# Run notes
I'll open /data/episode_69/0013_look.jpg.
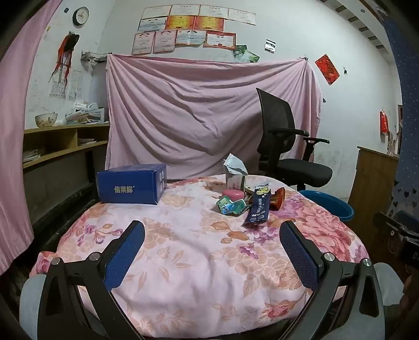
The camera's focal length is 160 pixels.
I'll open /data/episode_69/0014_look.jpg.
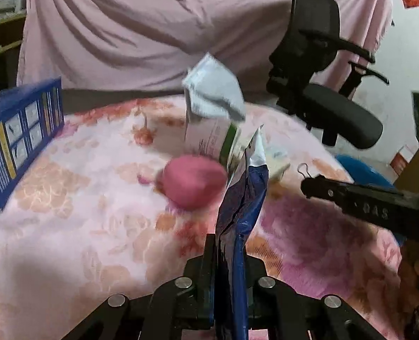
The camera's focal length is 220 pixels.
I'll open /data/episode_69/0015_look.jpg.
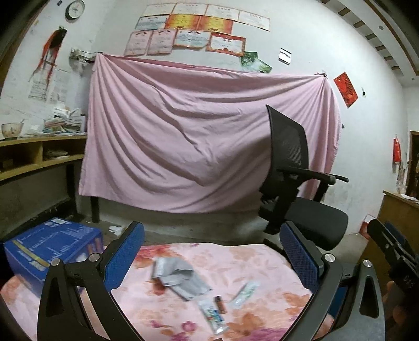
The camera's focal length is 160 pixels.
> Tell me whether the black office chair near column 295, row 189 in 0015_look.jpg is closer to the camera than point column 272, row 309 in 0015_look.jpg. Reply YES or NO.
NO
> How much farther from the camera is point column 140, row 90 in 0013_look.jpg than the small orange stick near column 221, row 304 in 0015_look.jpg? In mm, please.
854
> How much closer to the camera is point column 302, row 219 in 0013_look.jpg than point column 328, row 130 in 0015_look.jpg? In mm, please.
692
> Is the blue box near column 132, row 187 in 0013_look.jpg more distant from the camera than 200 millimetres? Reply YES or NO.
YES
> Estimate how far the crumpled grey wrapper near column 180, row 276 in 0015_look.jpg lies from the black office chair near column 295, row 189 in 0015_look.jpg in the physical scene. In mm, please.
488
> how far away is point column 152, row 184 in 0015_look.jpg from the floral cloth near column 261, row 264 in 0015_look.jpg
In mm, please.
851
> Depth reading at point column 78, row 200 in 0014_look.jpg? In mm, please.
153
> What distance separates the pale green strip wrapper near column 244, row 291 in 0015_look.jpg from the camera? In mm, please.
239
